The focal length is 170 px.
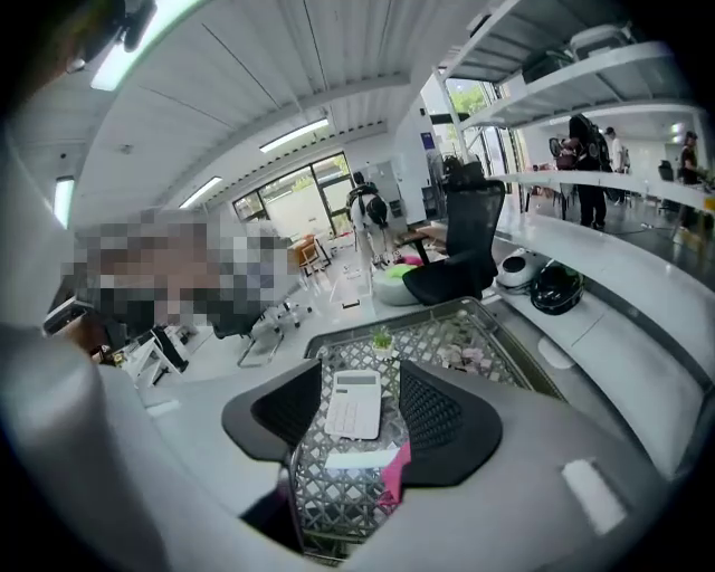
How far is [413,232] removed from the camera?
3586 millimetres

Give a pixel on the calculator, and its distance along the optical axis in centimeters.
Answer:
[354, 406], 31.4 centimeters

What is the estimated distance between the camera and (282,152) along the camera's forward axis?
3.225 meters

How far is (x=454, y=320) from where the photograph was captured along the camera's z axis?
1.568 ft

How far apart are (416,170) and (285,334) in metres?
4.479

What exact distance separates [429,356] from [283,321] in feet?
6.959

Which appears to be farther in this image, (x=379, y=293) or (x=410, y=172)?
(x=410, y=172)

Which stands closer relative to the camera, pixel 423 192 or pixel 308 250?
pixel 308 250

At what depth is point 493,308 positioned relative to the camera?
3.859 ft

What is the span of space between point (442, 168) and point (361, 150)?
84.21 inches

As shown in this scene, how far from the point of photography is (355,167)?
3702 mm

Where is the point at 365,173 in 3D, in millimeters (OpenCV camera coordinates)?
(201, -2384, 3464)

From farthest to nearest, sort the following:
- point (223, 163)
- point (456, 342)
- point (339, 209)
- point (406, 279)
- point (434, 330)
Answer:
point (339, 209) → point (223, 163) → point (406, 279) → point (434, 330) → point (456, 342)

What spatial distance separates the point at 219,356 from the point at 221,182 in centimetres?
396.2

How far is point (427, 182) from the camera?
12.273ft

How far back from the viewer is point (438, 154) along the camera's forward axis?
3536 mm

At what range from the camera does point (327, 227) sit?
4.519 meters

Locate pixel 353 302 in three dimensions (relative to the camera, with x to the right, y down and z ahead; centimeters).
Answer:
(-3.3, 22.7, 153.9)
